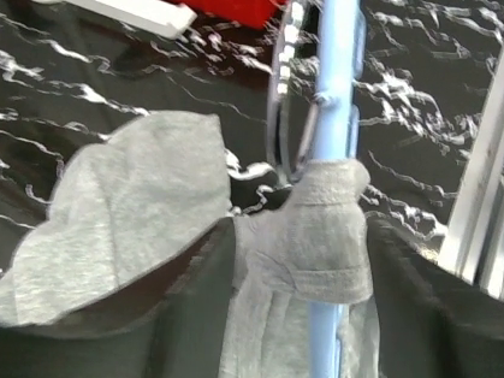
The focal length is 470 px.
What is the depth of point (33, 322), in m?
0.304
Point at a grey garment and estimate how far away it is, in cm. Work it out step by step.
Location: (137, 195)
Edge pixels: (4, 275), (224, 145)
Apparent size = √((224 - 4)² + (275 - 145)²) = 256 px
Actual size ≈ 19.6 cm
Depth = focal length × actual size / apparent size = 470 × 19.6 / 256 = 36.0 cm
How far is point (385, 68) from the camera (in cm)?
49.0
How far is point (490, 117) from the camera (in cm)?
46.3
